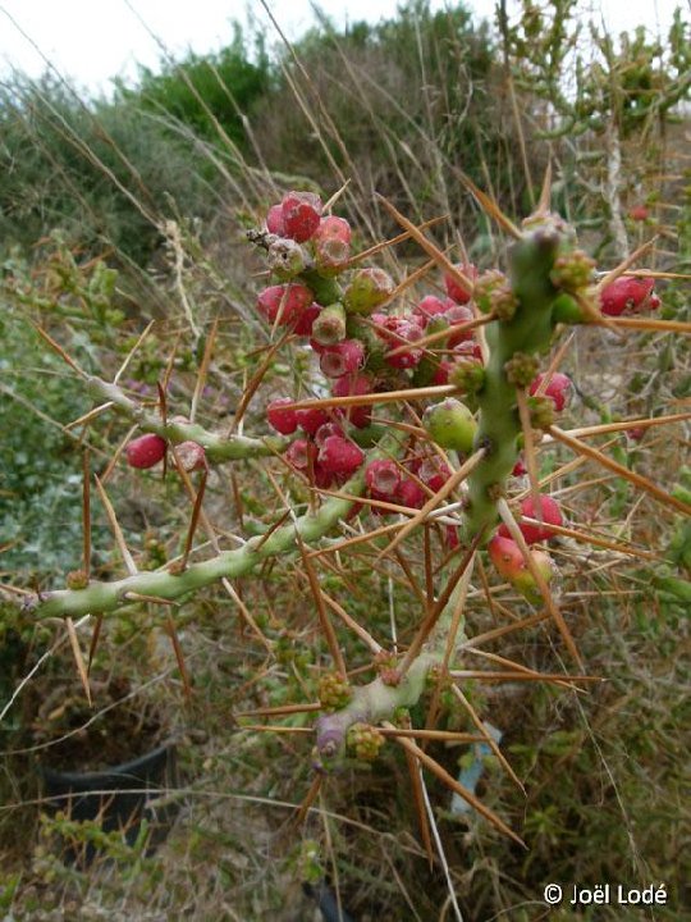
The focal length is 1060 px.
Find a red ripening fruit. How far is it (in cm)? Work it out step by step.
Pixel: (545, 516)
Endpoints: (503, 537), (558, 506)
Apparent size = √((558 - 503)² + (537 - 506)²) = 63 px
Real size ≈ 1.9 cm
Distance = focal length × real size / apparent size = 1060 × 1.9 / 63 = 32.0 cm
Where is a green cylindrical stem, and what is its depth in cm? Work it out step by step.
Pixel: (211, 566)
Endpoints: (37, 615), (398, 448)
Apparent size = √((398 - 37)² + (615 - 448)²) = 398 px
Real size ≈ 12.3 cm
Distance = focal length × real size / apparent size = 1060 × 12.3 / 398 = 32.8 cm
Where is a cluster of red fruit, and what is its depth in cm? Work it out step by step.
Pixel: (352, 343)
Endpoints: (314, 195), (390, 500)
Apparent size = √((390 - 314)² + (500 - 195)²) = 314 px
Real size ≈ 9.9 cm
Distance = focal length × real size / apparent size = 1060 × 9.9 / 314 = 33.4 cm
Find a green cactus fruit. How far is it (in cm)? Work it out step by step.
Pixel: (451, 425)
Endpoints: (431, 406), (471, 448)
Apparent size = √((471 - 431)² + (448 - 406)²) = 58 px
Real size ≈ 1.5 cm
Distance = focal length × real size / apparent size = 1060 × 1.5 / 58 = 27.4 cm
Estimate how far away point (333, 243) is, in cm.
31.8
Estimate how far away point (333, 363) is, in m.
0.324
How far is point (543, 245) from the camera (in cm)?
22.5
